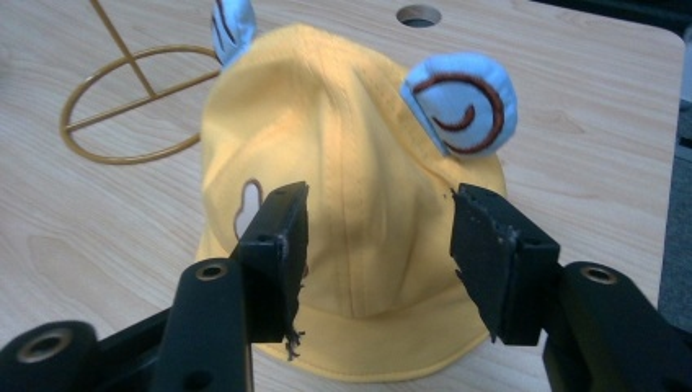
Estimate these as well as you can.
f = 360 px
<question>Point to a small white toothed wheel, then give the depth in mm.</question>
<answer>There isn't a small white toothed wheel in this view.</answer>
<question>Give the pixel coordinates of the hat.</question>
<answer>column 351, row 188</answer>
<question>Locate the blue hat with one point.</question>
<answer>There isn't a blue hat in this view.</answer>
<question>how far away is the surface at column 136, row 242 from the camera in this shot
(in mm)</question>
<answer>approximately 243 mm</answer>
